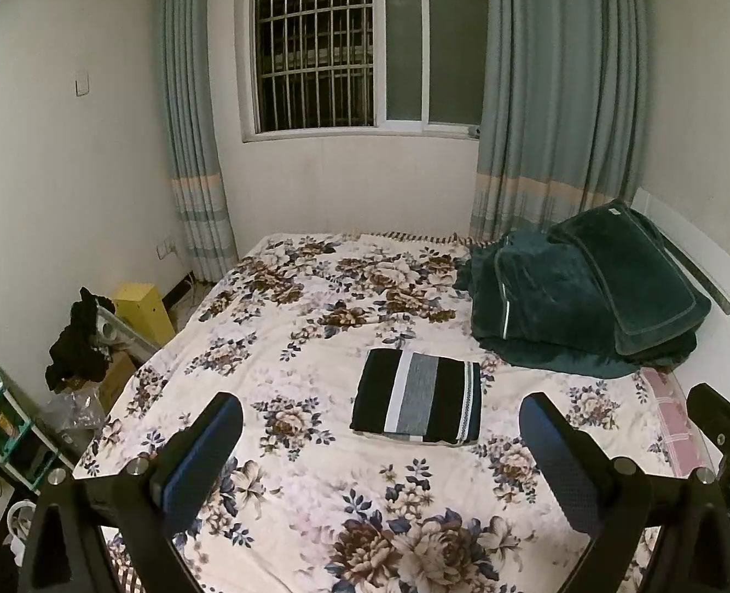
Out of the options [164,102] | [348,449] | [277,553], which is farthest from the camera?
[164,102]

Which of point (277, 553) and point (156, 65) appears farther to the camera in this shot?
point (156, 65)

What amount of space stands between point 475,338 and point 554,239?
52.9 centimetres

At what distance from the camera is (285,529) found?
1.790ft

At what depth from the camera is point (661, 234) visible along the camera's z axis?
989 mm

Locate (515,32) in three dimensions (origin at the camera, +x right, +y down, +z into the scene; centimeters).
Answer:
(66.8, -120.2, 104.1)

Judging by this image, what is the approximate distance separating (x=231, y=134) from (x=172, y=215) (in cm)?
67.5

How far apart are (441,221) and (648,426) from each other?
1370 millimetres

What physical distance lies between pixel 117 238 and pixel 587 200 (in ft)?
8.328

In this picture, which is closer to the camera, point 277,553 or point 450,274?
point 277,553

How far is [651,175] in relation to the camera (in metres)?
1.074

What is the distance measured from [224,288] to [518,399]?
114.8 centimetres

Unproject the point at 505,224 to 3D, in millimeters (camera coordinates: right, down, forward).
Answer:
(712, -364, 1556)

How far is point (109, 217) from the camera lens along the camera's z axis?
1.417 m

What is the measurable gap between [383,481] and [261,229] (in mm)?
1705

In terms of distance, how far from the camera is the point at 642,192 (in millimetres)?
1152

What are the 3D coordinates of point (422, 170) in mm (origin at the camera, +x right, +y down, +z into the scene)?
(288, -633, 1580)

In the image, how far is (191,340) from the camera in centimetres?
102.6

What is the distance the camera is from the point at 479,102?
1415 mm

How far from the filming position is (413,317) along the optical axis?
1.081 m

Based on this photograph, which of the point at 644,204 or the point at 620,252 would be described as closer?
the point at 620,252

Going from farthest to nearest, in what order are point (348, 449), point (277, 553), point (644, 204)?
point (644, 204) > point (348, 449) > point (277, 553)

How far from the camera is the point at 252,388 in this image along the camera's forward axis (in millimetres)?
865
